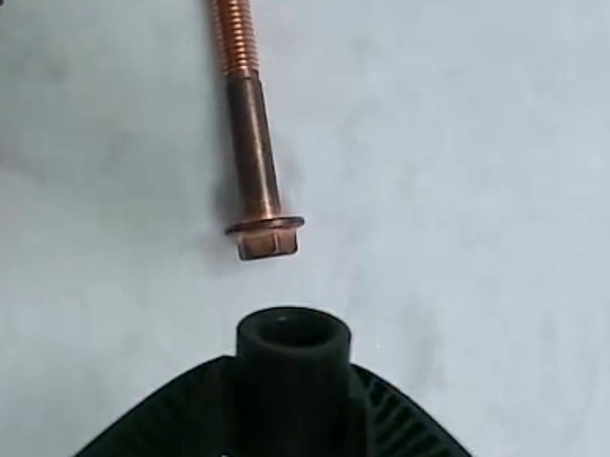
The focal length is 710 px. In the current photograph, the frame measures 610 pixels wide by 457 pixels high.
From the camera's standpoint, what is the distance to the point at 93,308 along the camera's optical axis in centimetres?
18.9

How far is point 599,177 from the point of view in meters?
0.198

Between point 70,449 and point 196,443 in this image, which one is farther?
point 70,449

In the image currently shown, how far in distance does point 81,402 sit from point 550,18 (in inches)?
6.44

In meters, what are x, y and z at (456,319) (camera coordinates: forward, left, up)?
(0.196, -0.042, -0.025)

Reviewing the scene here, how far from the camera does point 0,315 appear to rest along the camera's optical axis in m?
0.187

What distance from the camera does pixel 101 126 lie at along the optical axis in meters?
0.189

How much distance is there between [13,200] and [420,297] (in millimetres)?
111

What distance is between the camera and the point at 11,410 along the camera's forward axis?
0.615ft

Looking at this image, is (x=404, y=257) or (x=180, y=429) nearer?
(x=180, y=429)

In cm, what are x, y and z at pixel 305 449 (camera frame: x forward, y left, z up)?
(12.5, 0.0, -4.0)

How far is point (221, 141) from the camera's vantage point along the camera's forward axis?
191 millimetres

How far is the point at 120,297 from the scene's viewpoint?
0.190 meters

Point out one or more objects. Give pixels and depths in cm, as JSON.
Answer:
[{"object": "loose bolt", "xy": [251, 109], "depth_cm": 18.3}, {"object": "black sleeve", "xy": [290, 456], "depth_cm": 12.5}]

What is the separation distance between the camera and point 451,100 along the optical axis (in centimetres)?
19.5

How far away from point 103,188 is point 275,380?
0.299ft

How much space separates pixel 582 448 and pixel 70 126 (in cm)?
16.6
